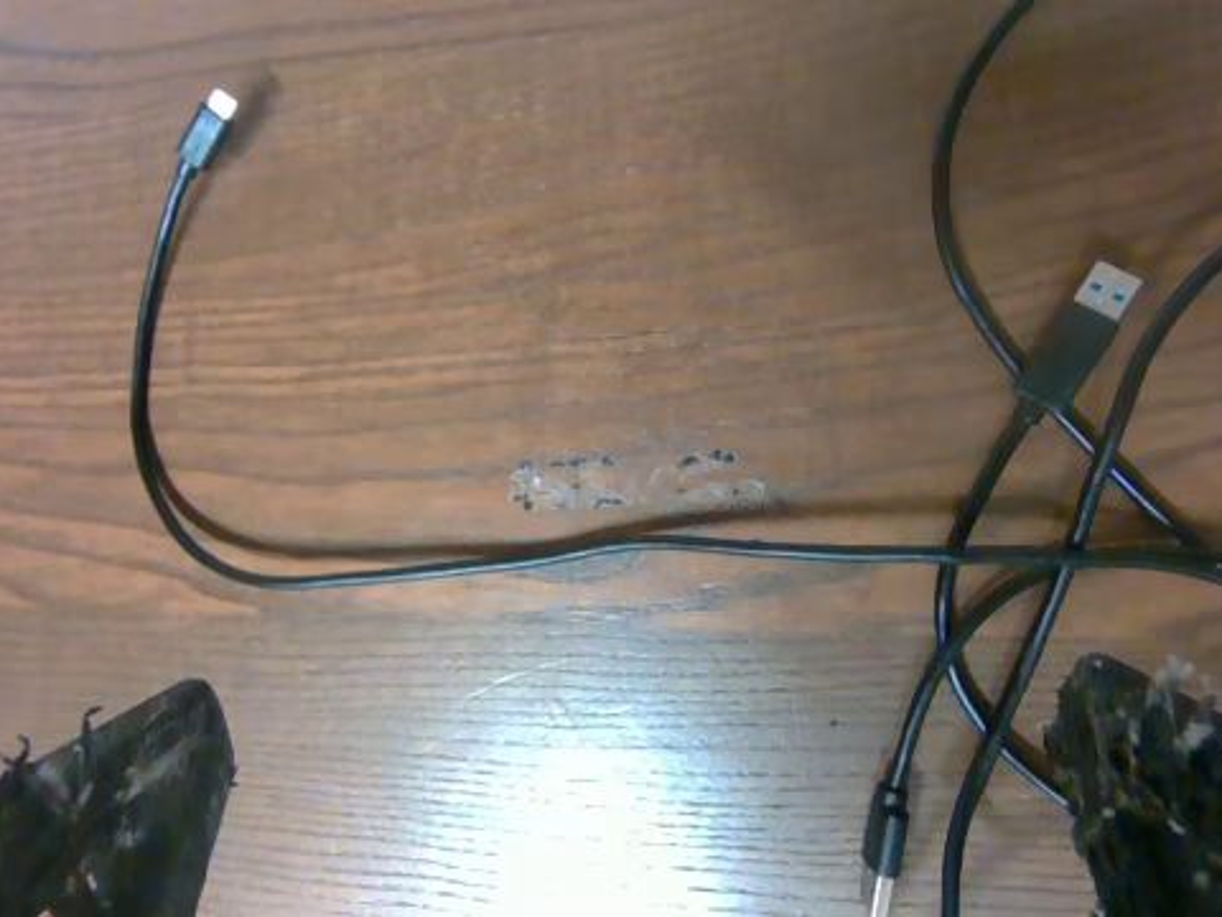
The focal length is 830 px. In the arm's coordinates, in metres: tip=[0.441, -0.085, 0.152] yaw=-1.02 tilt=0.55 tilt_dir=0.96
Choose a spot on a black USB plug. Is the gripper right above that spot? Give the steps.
Black USB plug: pixel (1065, 357)
Where the gripper would land: (746, 607)
Gap right in the image: about 0.089 m
Gap up in the image: about 0.072 m
Image right, in the arm's axes = (cos(yaw), sin(yaw)) = (cos(-1.02), sin(-1.02)) = (0.523, -0.852)
Image up, in the arm's axes = (-sin(yaw), cos(yaw)) = (0.852, 0.523)
Move = gap right * image right + gap up * image up = 0.089 * (0.523, -0.852) + 0.072 * (0.852, 0.523) = (0.108, -0.038) m
New position = tip + move = (0.441, -0.085) + (0.108, -0.038) = (0.549, -0.123) m
Distance to move = sqrt(0.108^2 + (-0.038)^2) = 0.114 m
Lined up (within 0.02 m)? 0.114 >= 0.02, so no
